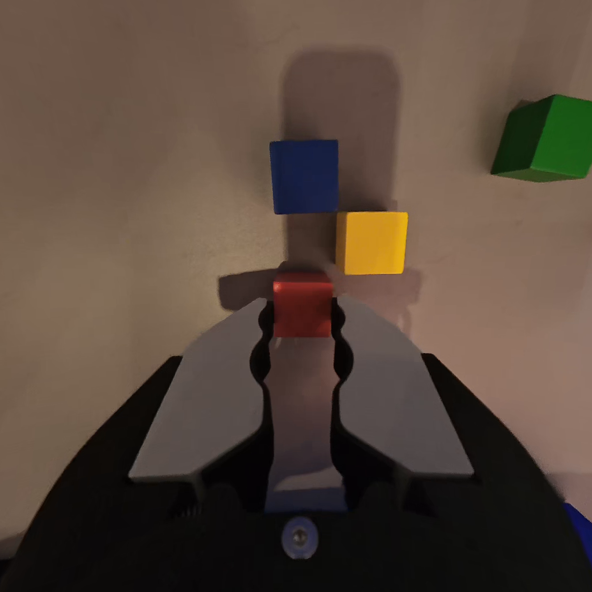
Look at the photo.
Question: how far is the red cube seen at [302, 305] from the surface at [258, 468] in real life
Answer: 7.2 cm

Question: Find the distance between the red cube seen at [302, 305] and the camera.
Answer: 13.3 cm

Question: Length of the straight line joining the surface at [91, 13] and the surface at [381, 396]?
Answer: 17.1 cm

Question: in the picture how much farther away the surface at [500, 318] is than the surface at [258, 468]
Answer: 9.5 cm

